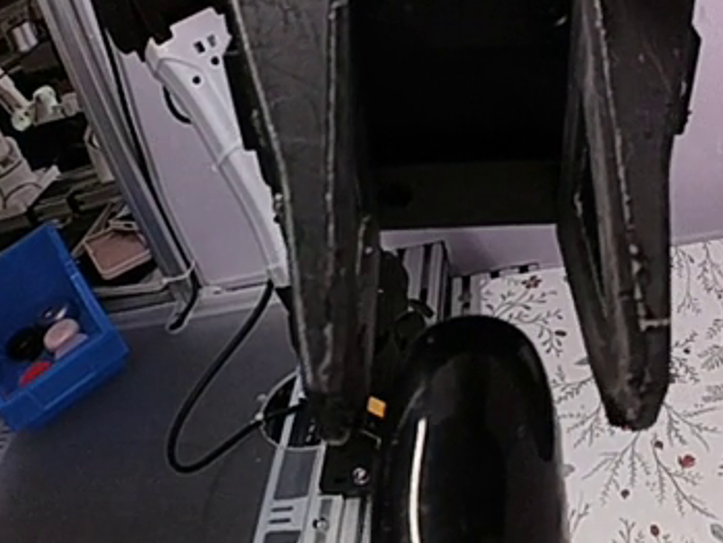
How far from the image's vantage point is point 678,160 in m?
0.647

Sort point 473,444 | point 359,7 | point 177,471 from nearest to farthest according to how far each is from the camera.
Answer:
point 473,444
point 359,7
point 177,471

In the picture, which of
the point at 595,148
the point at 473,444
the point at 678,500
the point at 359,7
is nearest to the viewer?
the point at 473,444

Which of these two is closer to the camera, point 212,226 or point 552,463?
point 552,463

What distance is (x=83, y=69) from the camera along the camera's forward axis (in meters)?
0.659

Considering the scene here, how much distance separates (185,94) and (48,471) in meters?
0.401

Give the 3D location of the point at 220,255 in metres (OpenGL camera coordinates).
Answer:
(-0.159, 0.017, -0.788)

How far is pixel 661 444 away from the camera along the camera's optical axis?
453 mm

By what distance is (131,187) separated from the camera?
0.734 m

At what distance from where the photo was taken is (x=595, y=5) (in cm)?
10.7

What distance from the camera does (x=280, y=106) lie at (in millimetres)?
105

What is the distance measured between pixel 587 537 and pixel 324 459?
215 millimetres

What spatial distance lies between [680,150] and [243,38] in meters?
0.629

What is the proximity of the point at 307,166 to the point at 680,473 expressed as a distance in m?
0.423

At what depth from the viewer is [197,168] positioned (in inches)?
28.58

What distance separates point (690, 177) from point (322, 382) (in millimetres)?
669

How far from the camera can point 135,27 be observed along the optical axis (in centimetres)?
43.3

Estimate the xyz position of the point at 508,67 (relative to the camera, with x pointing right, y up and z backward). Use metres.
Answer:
(0.029, 0.041, -0.134)

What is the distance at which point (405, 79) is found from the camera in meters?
0.138

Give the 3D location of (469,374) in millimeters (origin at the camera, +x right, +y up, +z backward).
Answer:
(13, -12, -84)

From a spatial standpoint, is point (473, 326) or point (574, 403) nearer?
point (473, 326)

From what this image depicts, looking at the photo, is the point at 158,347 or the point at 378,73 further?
the point at 158,347

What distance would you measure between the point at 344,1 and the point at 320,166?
0.034m
